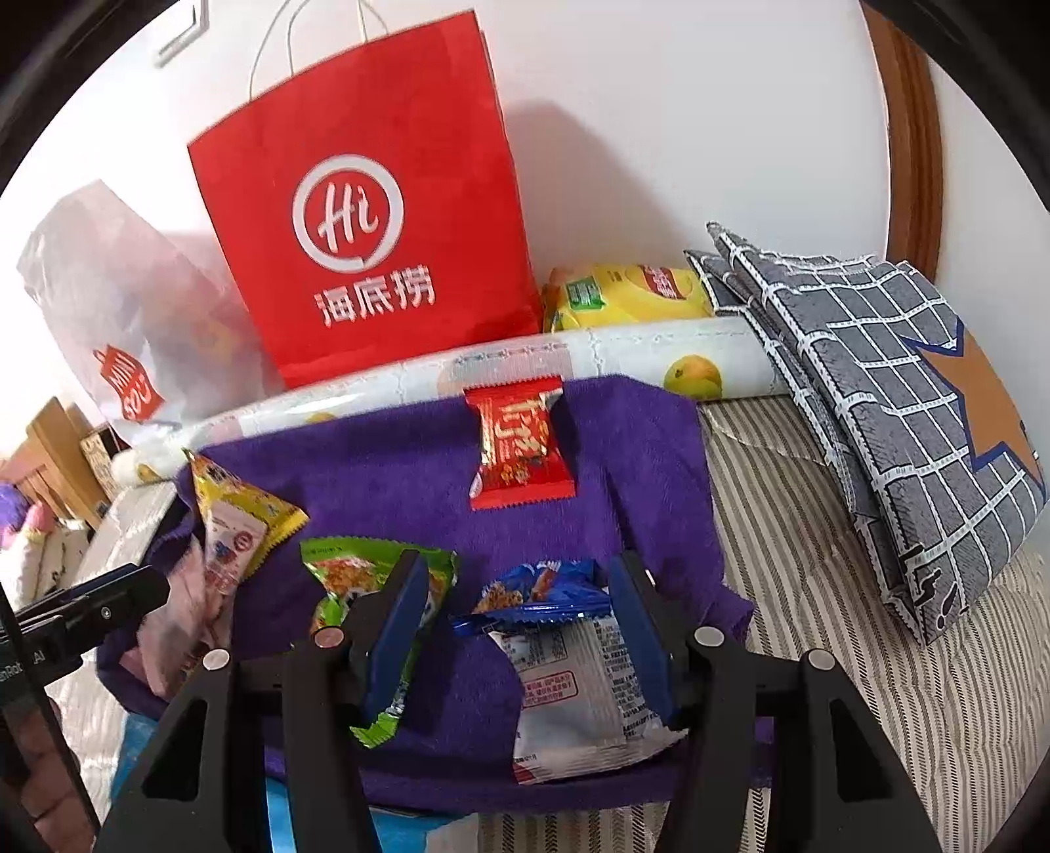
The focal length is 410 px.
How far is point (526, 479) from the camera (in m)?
0.21
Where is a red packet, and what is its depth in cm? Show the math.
Pixel: (523, 463)
Edge pixels: (509, 384), (523, 503)
Span in the image = √((523 - 509)² + (503 - 384)²) = 120 px
True span ≈ 6.7 cm
Depth = focal length · true span / span in the image = 410 · 6.7 / 120 = 22.9 cm
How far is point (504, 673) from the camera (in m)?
0.14
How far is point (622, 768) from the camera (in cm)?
10.5
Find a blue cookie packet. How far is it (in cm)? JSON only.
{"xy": [552, 590], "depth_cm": 13.5}
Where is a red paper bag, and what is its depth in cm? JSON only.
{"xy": [359, 193], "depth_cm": 20.3}
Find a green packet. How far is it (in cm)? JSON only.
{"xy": [352, 567], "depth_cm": 13.4}
